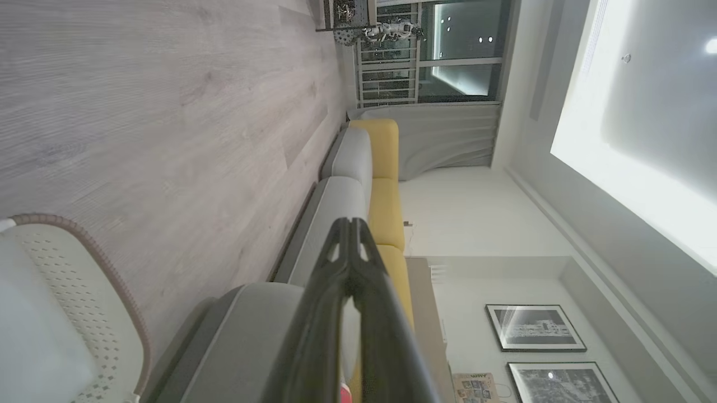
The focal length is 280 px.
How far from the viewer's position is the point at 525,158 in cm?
369.4

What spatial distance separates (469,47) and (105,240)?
164.48 inches

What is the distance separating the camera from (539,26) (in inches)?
124.79

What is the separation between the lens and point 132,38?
534 millimetres

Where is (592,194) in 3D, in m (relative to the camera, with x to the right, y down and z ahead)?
(2.342, 0.032, 2.653)

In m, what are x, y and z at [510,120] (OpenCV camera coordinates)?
(2.100, -0.979, 3.728)

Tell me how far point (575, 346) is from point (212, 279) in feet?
8.613

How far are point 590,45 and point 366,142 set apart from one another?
2.491m

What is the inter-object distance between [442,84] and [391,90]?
722 mm

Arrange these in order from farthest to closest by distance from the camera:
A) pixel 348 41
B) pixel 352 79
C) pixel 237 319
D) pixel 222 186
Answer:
pixel 352 79
pixel 348 41
pixel 222 186
pixel 237 319

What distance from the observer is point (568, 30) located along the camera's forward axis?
297.0 centimetres

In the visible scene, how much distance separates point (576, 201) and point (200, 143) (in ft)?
11.372

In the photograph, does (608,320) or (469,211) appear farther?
(469,211)

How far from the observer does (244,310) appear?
2.171ft

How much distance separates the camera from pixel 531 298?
7.985 ft

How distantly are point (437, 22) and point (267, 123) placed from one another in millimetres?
3251

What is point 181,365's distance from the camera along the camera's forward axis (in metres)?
0.557

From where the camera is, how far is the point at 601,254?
2.508 meters

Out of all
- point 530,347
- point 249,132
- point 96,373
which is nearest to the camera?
point 96,373

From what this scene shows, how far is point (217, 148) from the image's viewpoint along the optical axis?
82.8 centimetres

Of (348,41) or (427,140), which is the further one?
(427,140)

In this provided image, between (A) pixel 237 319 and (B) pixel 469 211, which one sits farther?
(B) pixel 469 211

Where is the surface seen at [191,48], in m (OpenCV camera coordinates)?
(-0.438, -0.378, 0.714)
